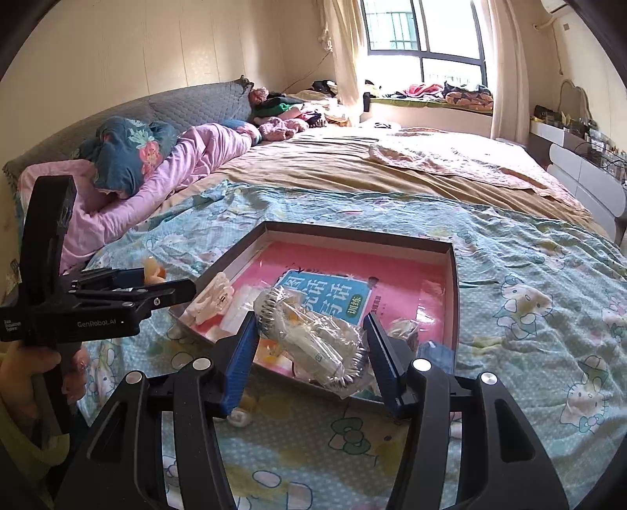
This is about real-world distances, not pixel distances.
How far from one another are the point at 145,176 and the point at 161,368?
2.179 feet

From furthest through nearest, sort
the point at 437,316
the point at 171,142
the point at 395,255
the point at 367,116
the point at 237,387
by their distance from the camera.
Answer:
the point at 367,116 > the point at 171,142 > the point at 395,255 > the point at 437,316 > the point at 237,387

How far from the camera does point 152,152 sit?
1.972 ft

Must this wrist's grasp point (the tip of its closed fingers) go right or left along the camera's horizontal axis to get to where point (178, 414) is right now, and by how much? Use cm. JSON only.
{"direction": "left", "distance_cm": 3.8}

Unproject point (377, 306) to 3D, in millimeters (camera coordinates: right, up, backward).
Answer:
(76, -55, -263)

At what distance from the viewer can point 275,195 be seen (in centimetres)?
59.1

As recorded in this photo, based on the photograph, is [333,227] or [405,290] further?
[333,227]

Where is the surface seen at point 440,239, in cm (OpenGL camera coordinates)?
(21.3, 3.1, -35.4)

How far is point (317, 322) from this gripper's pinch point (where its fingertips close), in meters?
0.019

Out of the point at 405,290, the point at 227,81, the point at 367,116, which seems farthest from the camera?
the point at 367,116

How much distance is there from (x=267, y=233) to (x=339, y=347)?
1.080 ft

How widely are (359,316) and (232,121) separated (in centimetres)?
142.7

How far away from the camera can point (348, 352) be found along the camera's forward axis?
101 mm

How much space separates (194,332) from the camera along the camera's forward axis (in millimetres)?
221

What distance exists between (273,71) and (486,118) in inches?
96.27

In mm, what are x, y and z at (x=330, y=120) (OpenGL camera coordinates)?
(185, 1334, -2055)

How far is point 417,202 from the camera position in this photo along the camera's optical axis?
1.528 feet

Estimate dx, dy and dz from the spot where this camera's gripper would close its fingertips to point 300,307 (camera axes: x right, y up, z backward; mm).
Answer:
(-6, 11, 8)

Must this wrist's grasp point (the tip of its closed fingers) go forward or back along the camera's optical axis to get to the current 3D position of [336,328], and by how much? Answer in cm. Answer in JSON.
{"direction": "back", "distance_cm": 1.8}

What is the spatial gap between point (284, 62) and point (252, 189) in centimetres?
277.9

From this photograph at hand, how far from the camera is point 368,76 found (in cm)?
241.9

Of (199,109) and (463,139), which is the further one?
(199,109)

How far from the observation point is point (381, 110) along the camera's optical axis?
2295 mm

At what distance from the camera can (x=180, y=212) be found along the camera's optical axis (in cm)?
62.7

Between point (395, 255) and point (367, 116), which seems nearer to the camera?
point (395, 255)

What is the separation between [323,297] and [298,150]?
98.0cm

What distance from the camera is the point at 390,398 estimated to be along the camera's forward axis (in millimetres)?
67
